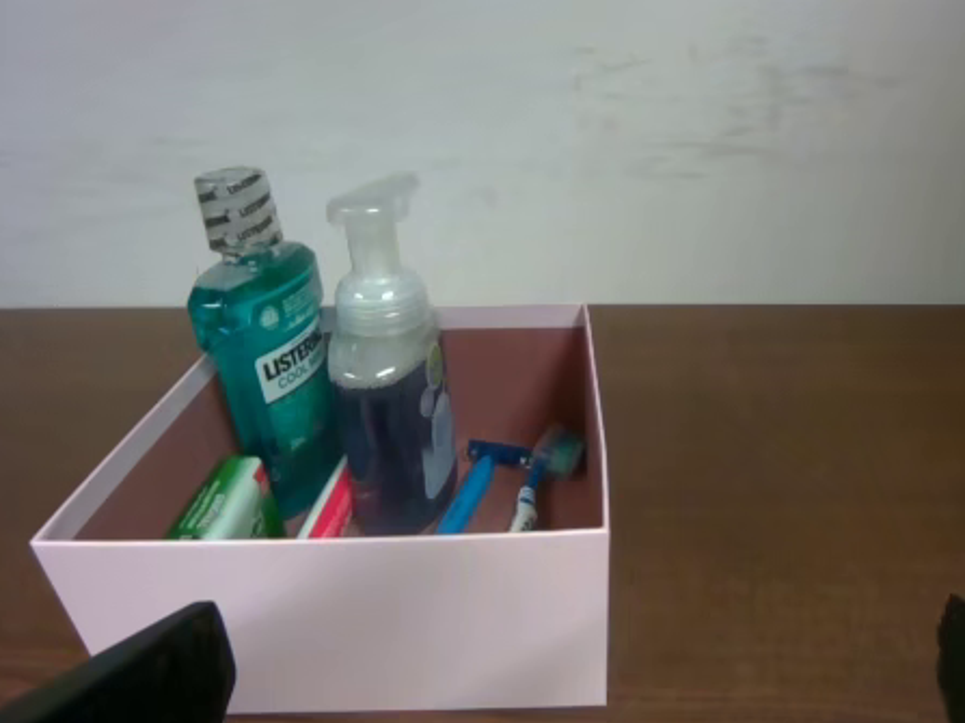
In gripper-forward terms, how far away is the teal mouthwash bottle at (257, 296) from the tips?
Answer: 0.232 meters.
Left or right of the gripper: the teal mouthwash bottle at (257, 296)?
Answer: Left.
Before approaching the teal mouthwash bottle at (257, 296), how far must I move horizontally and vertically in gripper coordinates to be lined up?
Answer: Left by 0.141 meters / down by 0.025 meters.
